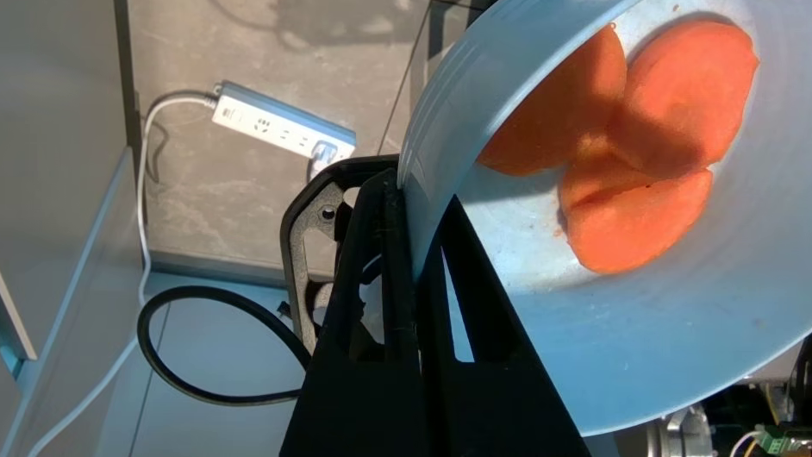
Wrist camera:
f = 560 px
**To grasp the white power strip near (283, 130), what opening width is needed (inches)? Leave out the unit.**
2.4

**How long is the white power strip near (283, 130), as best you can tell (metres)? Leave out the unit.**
0.208

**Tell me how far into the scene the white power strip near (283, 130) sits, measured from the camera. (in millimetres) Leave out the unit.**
811

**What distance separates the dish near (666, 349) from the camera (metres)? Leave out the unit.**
0.151

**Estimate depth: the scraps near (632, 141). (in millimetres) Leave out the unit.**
133

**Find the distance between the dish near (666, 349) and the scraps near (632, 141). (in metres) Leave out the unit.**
0.060

